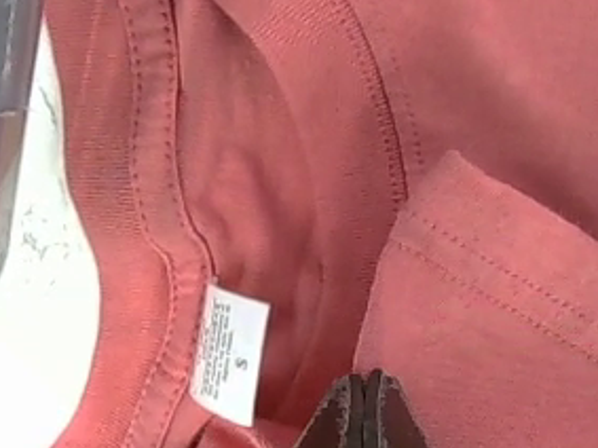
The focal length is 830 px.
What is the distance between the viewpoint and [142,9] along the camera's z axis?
0.586 feet

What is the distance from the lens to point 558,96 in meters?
0.18

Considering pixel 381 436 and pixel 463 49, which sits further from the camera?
pixel 463 49

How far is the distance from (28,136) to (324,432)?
4.40 inches

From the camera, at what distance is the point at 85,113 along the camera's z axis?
7.28 inches

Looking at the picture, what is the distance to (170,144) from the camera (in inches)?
7.20

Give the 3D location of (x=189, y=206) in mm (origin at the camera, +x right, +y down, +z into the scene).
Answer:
(-24, -4, 188)

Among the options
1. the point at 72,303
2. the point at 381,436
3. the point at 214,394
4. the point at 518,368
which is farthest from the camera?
the point at 72,303

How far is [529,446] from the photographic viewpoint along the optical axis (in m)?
0.16

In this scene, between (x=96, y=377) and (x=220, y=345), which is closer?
(x=220, y=345)

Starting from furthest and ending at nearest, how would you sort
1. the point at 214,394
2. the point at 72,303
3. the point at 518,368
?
the point at 72,303 → the point at 214,394 → the point at 518,368

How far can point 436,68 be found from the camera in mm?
181

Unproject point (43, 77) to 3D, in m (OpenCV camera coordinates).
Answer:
(-0.055, -0.031, 0.186)

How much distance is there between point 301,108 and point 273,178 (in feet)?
0.06

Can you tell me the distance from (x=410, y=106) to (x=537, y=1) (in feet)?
0.11

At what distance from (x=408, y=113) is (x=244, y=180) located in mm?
39

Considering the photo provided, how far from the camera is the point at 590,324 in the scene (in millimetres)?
153

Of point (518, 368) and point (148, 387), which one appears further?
point (148, 387)

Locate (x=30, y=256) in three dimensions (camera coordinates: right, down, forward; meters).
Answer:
(-0.061, 0.008, 0.196)

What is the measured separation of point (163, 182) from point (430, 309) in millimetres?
66

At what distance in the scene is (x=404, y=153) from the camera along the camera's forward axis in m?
0.18

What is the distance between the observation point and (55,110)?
0.19m
